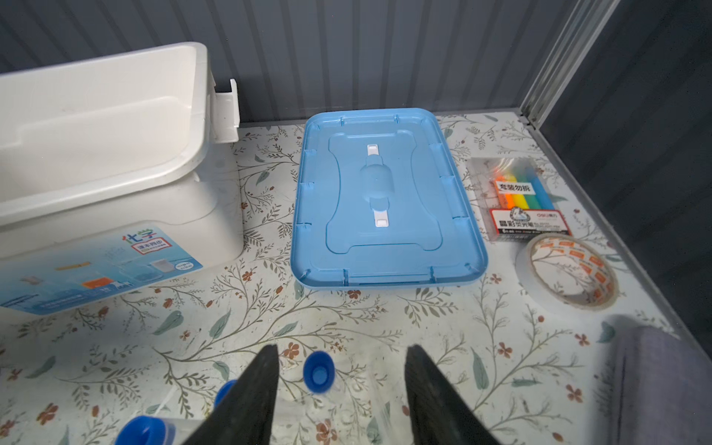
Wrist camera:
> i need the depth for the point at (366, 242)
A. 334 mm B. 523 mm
A.
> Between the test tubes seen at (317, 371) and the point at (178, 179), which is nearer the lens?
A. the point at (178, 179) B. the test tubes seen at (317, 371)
B.
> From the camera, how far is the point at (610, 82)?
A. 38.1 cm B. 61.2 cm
A.
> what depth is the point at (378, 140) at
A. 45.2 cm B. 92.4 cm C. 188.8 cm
A.
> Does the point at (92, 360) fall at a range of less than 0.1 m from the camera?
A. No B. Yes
A.
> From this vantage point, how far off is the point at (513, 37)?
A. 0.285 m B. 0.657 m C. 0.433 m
C.
